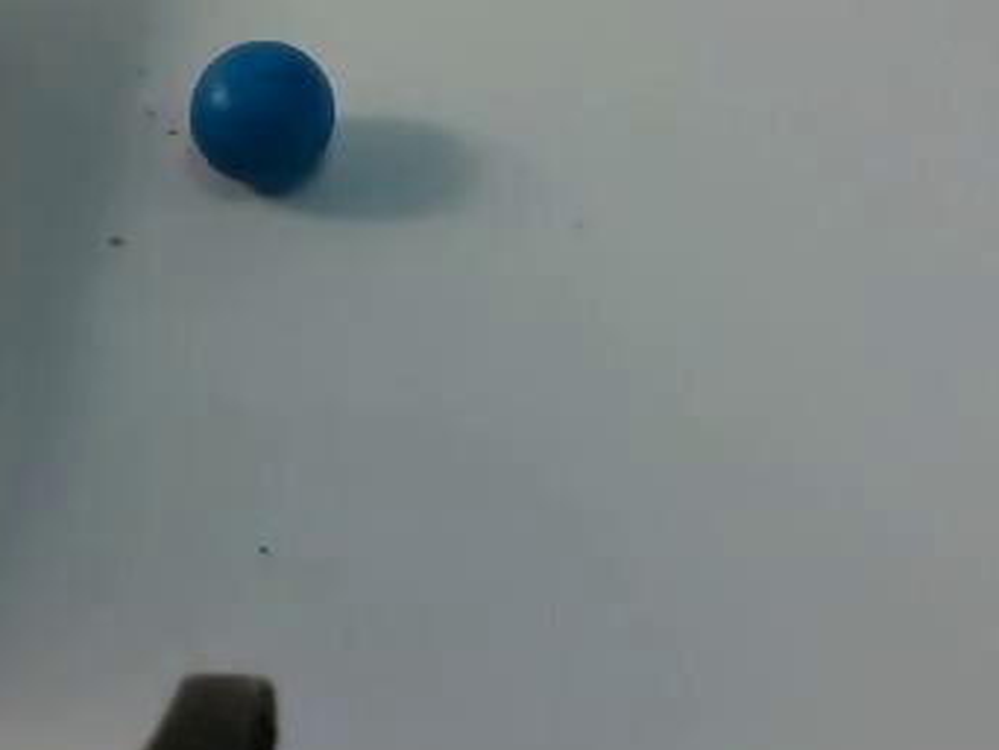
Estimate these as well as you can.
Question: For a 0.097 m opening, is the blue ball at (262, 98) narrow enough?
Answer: yes

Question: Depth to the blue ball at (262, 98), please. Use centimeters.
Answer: about 49.8 cm

